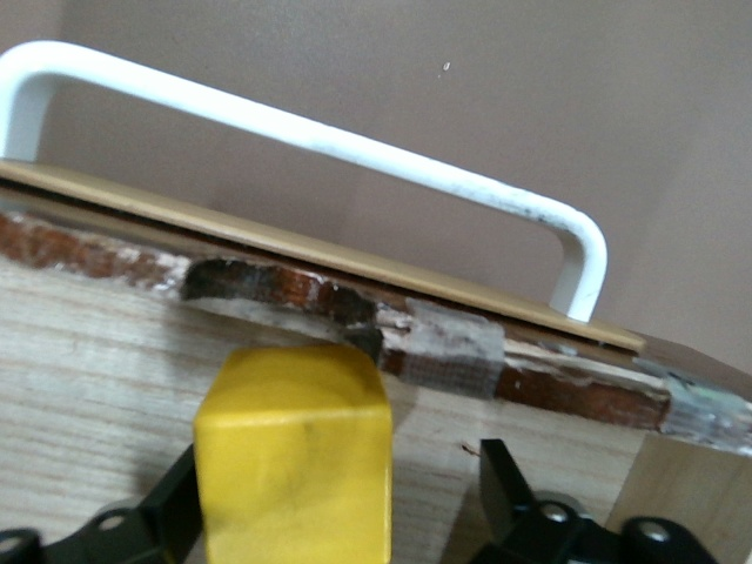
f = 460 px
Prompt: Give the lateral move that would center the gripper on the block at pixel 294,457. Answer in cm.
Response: It's 1.1 centimeters left.

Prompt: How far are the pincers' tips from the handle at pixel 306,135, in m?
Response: I estimate 0.110 meters.

